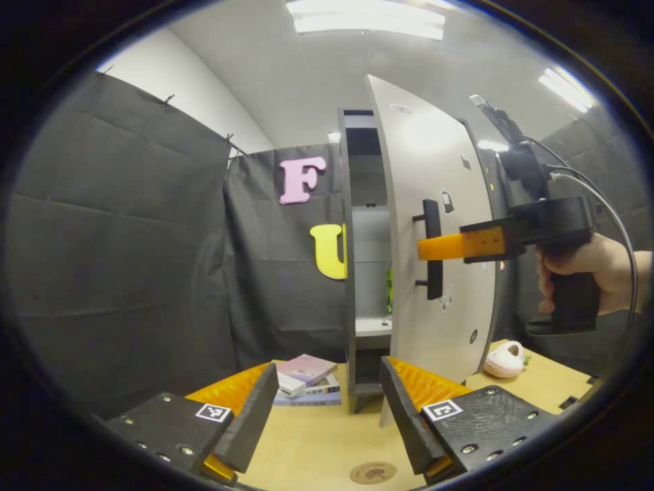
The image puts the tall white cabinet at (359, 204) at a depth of 33 inches.
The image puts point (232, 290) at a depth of 44 inches.
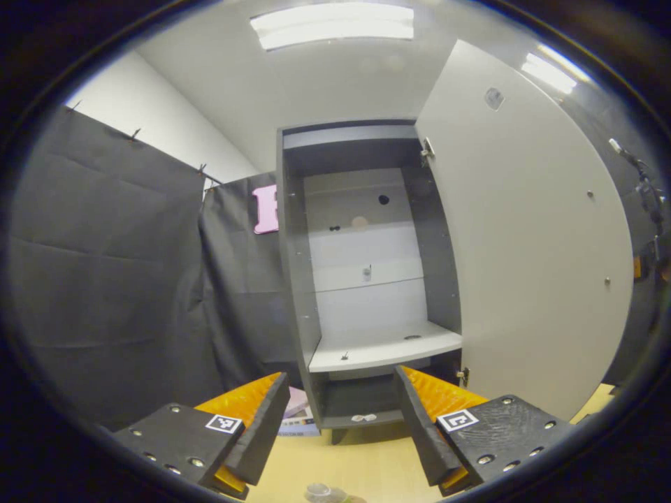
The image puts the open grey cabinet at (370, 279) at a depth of 23 inches.
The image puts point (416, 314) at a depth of 22 inches.
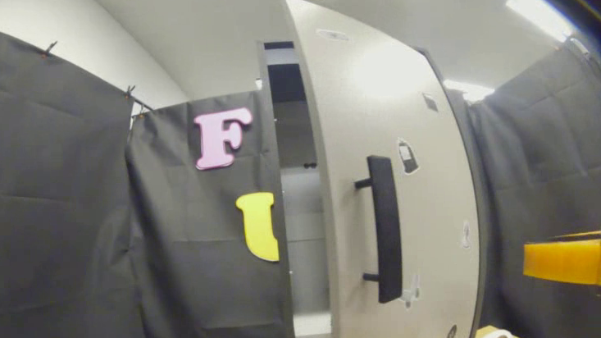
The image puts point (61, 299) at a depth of 17 inches.
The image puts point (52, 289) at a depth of 17 inches.
